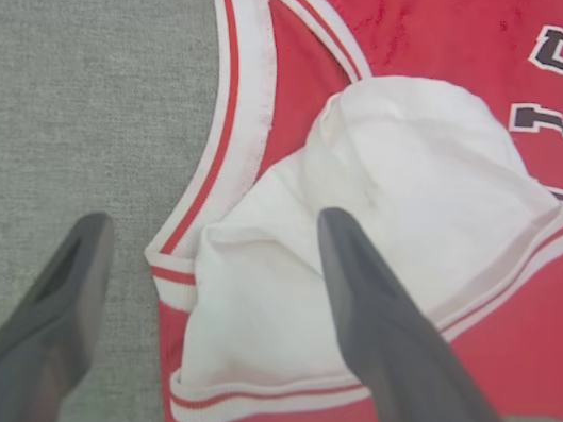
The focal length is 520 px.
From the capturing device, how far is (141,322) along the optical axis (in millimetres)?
175

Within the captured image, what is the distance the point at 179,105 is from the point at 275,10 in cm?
6.3

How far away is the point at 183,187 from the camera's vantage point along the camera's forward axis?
192 mm

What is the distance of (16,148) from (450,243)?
0.159 meters

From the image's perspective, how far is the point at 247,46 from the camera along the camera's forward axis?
21.6cm

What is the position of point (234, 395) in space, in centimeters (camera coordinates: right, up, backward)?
(-1.5, -5.7, -16.2)

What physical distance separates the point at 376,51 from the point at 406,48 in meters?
0.013

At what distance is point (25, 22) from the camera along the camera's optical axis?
0.197 metres

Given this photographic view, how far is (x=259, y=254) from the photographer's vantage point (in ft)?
0.570

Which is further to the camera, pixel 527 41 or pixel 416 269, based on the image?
pixel 527 41

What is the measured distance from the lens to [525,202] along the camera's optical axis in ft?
0.647

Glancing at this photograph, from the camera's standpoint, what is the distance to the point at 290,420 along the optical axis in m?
0.168

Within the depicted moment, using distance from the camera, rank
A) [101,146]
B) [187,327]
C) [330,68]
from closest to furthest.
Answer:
[187,327], [101,146], [330,68]

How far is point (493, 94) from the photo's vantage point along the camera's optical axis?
23.1 centimetres

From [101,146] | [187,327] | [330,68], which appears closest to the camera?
[187,327]

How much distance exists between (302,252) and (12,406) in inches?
4.62

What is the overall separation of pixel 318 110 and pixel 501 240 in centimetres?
8.4

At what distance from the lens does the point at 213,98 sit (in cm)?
20.6

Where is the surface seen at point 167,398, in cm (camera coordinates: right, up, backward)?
(-3.7, -6.1, -17.1)

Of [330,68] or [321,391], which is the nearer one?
[321,391]

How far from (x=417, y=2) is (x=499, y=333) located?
144mm

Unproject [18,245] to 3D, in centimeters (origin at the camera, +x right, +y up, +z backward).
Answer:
(-9.0, -1.2, -17.2)
